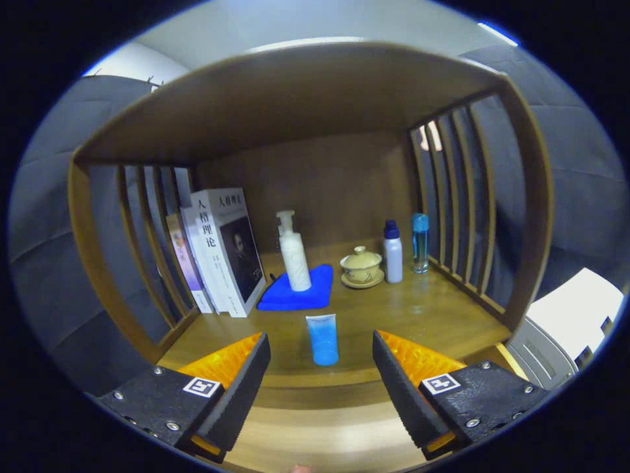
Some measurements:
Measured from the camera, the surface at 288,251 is 0.39 meters away.
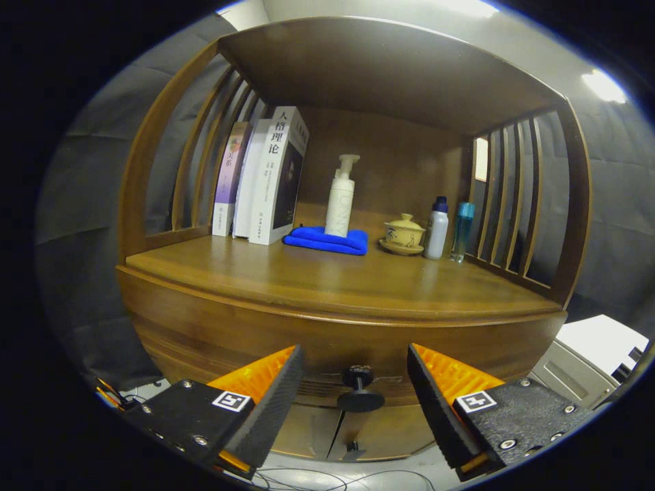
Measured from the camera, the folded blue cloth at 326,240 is 0.35 meters away.
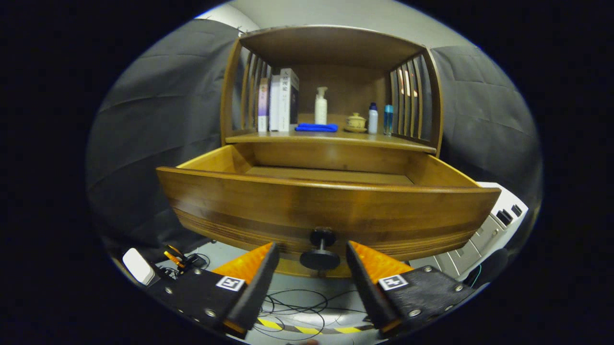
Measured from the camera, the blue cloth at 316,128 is 0.50 meters away.
